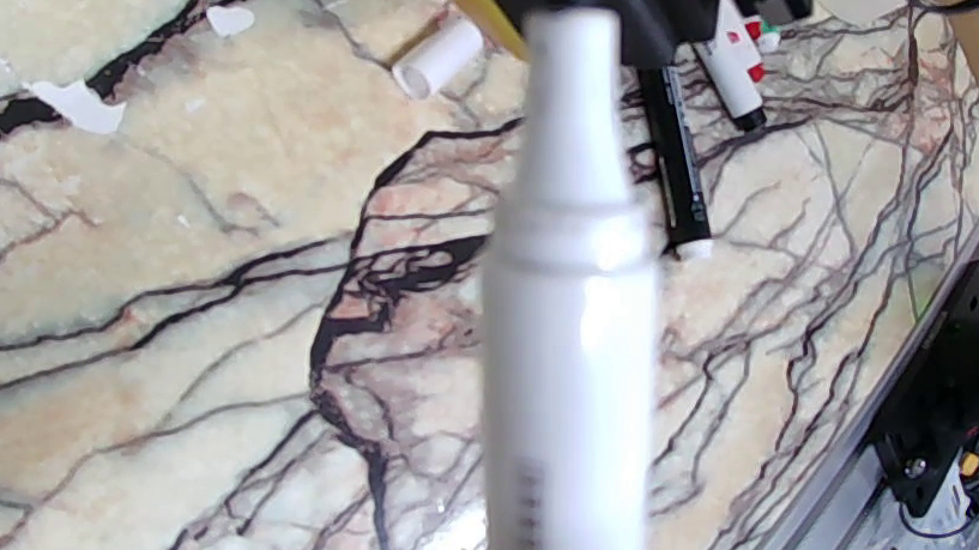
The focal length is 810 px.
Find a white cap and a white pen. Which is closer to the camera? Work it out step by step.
White cap: pixel (423, 68), depth ≈ 26.8 cm
White pen: pixel (567, 282), depth ≈ 5.7 cm
Comparison: 5.7 < 26.8
Closer: white pen
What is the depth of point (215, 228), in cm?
21.5
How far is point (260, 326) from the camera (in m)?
0.215
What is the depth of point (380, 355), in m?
0.236
